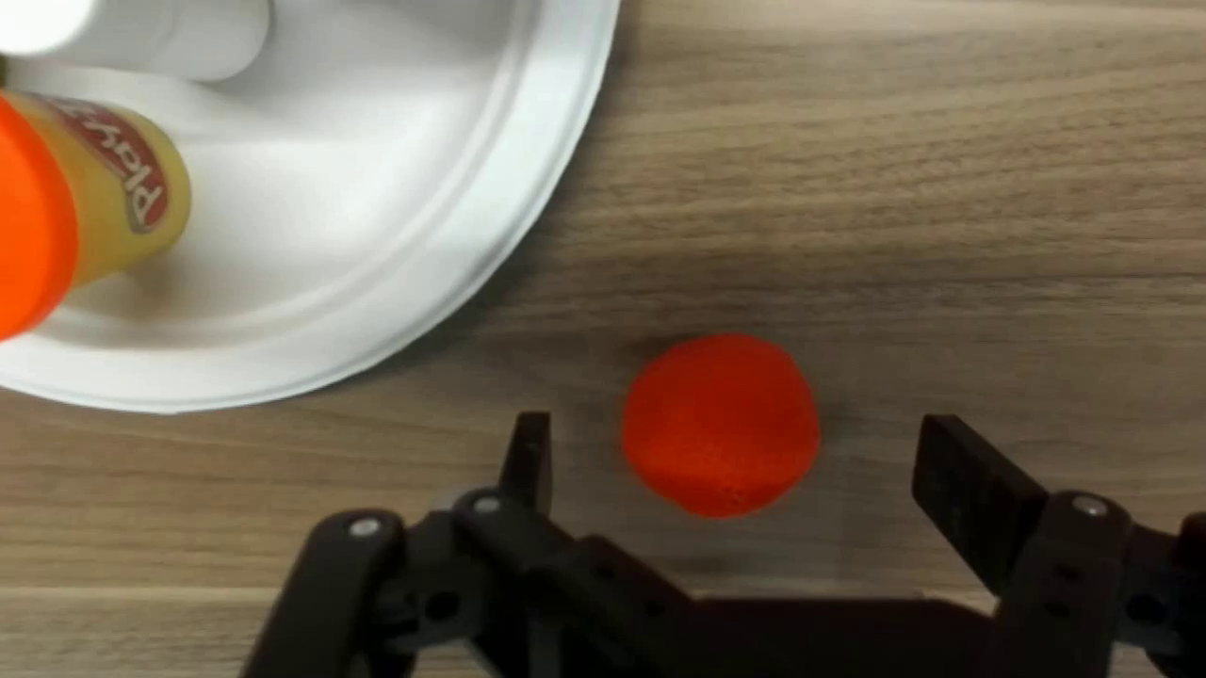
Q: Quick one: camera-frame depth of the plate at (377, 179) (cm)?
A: That's 16.6 centimetres.
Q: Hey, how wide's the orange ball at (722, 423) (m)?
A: I'd say 0.043 metres.
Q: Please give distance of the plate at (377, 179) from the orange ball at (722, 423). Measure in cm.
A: Estimated: 9.9 centimetres.
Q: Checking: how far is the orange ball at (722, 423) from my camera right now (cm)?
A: 14.3 centimetres from the camera.
